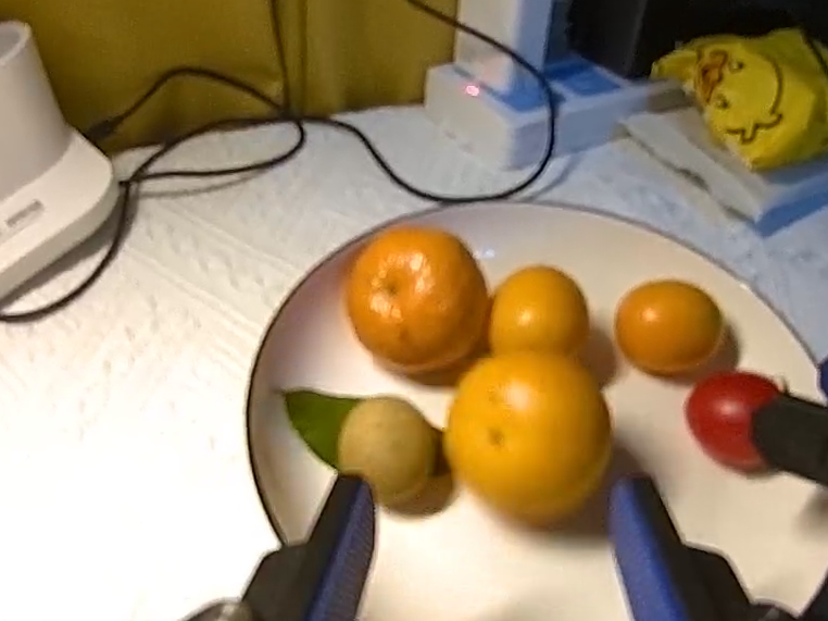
Suppose the red tomato @ (727,418) and the small green-brown fruit @ (389,450) swapped spots. In the image, which side of the small green-brown fruit @ (389,450) would the red tomato @ (727,418) then be on: left or right?

Left

If the photo is rotated 180 degrees, on which side of the red tomato @ (727,418) does the small green-brown fruit @ (389,450) appear, left or right?

Right

